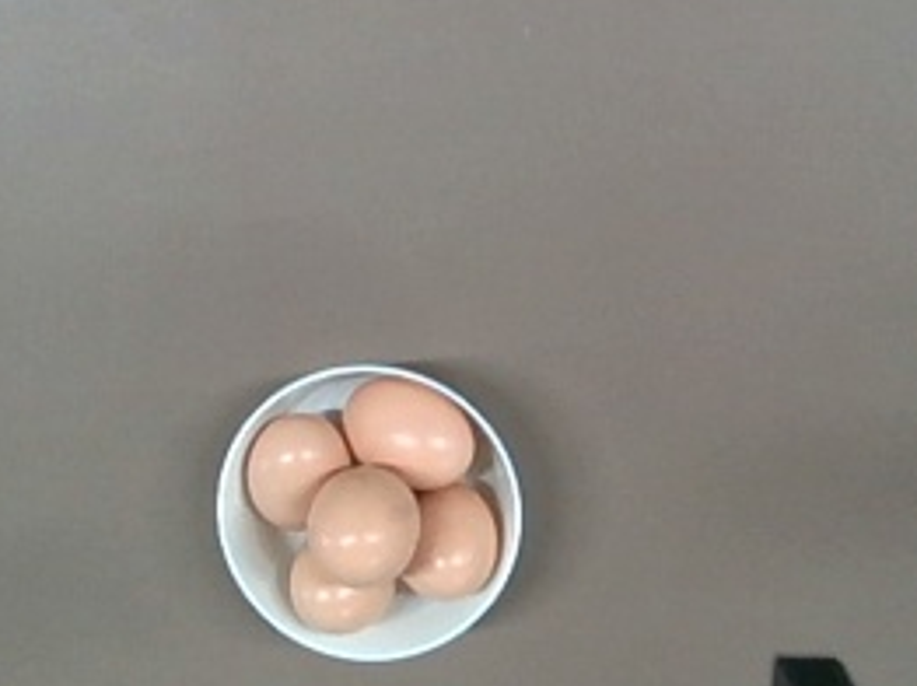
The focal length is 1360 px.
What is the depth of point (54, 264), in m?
0.57
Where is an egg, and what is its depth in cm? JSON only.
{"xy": [407, 428], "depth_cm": 52.8}
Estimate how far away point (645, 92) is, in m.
0.56
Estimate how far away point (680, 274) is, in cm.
56.2
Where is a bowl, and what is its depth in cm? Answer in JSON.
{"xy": [260, 551], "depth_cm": 54.9}
